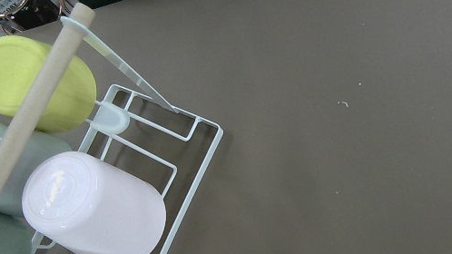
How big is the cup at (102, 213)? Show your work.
Physical size ~ 10.0 cm
Edges: (30, 177), (158, 241)
Size in the image = sqrt((158 - 30)**2 + (241 - 177)**2) = 143 px
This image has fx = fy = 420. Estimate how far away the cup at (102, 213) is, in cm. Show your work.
Distance from the camera = focal length * physical size / size in the image = 420 * 10.0 / 143 = 29.4 cm
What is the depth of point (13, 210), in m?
0.321
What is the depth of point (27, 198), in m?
0.272
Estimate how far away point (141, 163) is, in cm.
44.1
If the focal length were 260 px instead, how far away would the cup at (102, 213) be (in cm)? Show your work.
Distance from the camera = focal length * physical size / size in the image = 260 * 10.0 / 143 = 18.2 cm
